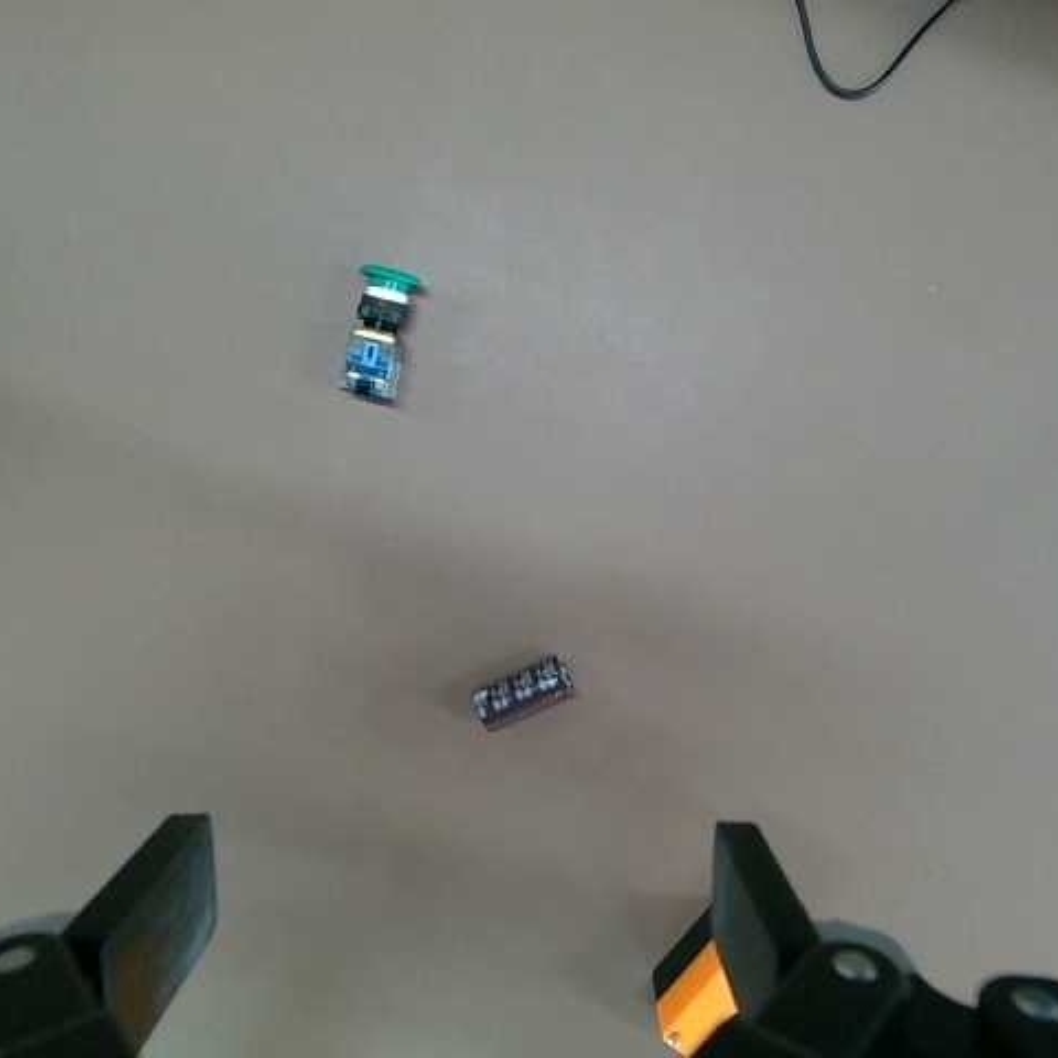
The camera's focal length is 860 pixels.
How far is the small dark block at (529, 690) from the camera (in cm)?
55.3
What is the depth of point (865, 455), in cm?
55.1
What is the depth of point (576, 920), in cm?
60.2
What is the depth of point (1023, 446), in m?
0.548
